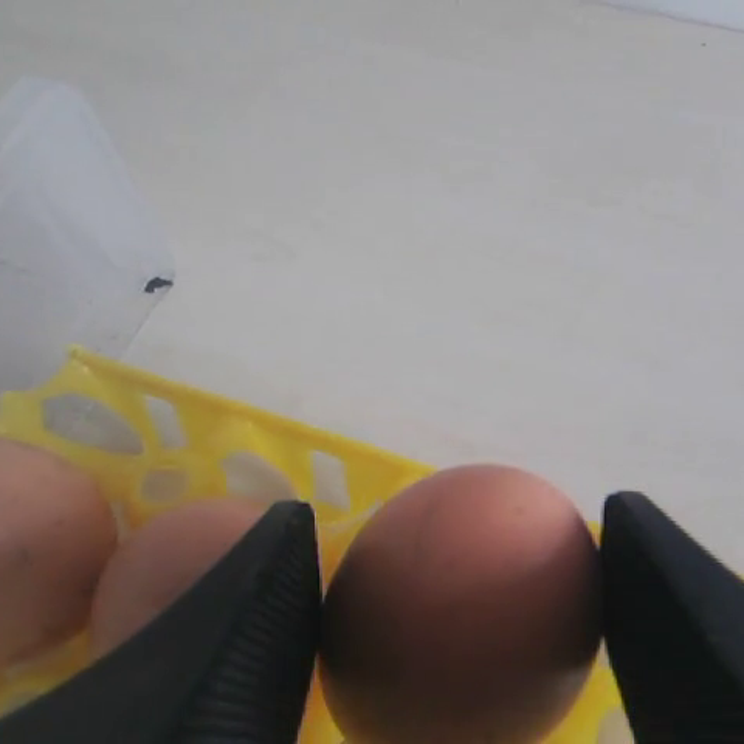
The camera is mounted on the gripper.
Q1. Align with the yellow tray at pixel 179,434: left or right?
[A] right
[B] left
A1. B

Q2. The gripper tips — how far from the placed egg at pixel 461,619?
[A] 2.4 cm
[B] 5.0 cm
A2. A

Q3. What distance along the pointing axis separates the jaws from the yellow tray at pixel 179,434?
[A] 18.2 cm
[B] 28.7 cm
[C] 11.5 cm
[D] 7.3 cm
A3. D

